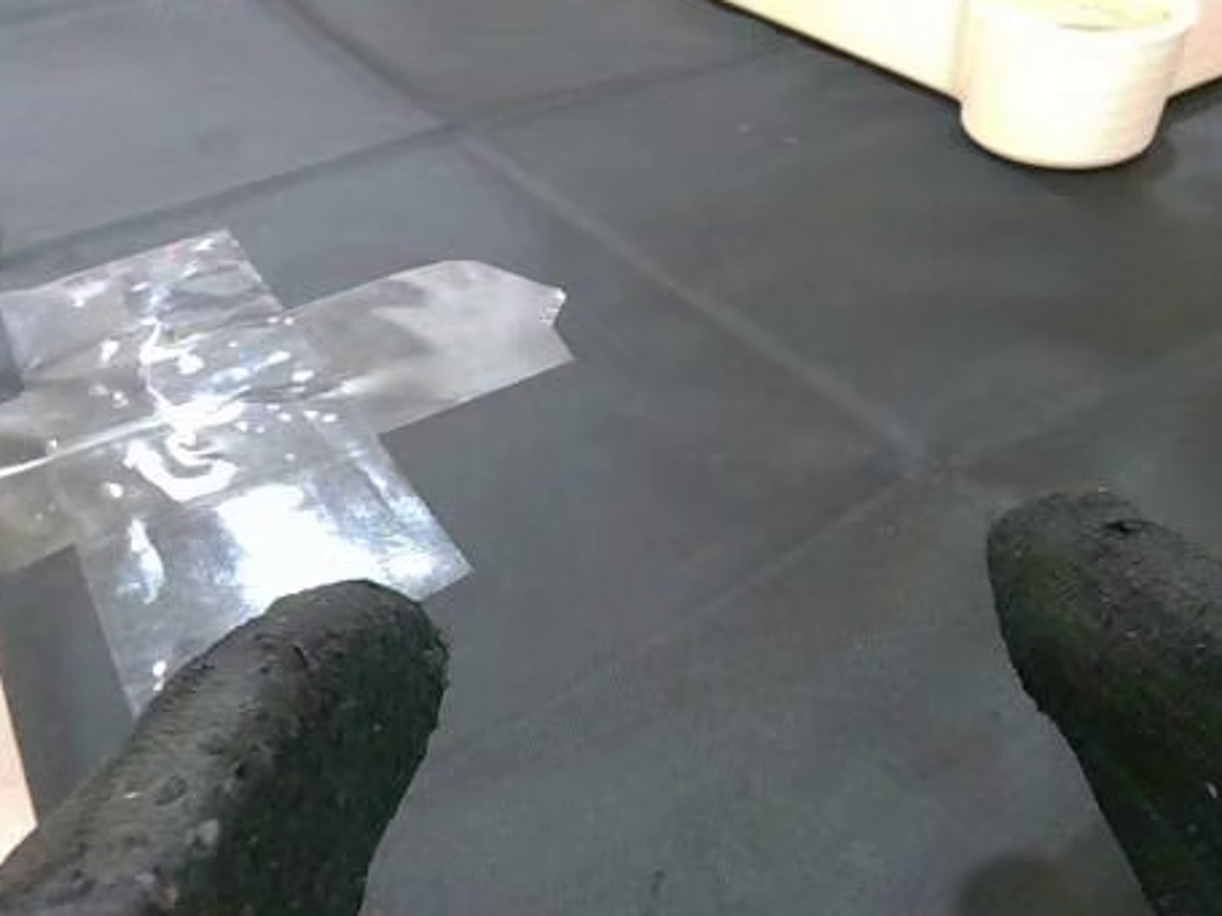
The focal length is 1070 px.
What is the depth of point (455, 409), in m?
0.23
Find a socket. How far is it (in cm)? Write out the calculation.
Position in the image: (1075, 68)
Edge pixels: (966, 73), (1175, 78)
Size in the image = √((1175 - 966)² + (78 - 73)²) = 209 px
Actual size ≈ 5.7 cm
Depth = focal length · actual size / size in the image = 1070 · 5.7 / 209 = 29.2 cm
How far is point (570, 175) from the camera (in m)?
0.31
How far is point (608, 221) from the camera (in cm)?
28.8
